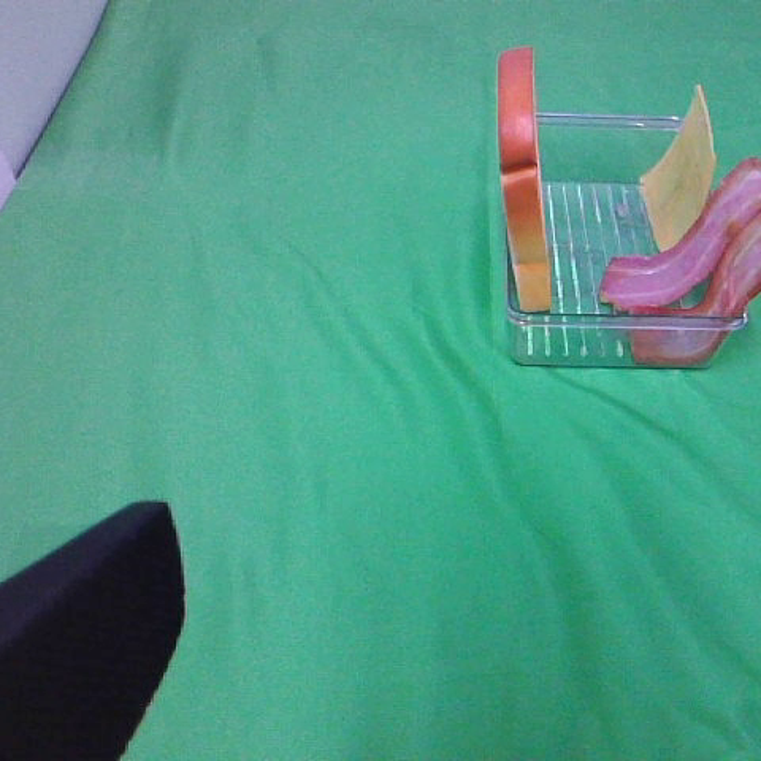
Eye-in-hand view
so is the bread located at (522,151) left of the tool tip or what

no

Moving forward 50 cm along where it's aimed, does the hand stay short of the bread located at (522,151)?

no

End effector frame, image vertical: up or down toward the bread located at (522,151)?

up

